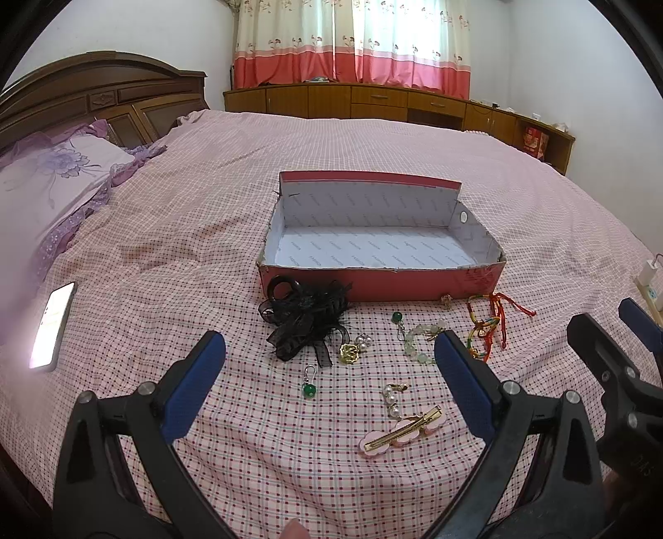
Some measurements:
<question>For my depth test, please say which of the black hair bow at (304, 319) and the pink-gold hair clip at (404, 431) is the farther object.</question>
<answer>Farther: the black hair bow</answer>
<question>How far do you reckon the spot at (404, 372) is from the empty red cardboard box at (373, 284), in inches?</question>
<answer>That's roughly 3.5 in.</answer>
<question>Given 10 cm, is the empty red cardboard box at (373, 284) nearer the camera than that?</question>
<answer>No.</answer>
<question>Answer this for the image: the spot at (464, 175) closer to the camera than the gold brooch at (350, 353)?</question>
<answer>No.</answer>
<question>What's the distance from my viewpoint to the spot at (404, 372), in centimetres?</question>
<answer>The camera is 19.0 cm from the spot at (404, 372).</answer>
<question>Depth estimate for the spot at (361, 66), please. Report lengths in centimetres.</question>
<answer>The camera is 191.6 cm from the spot at (361, 66).</answer>
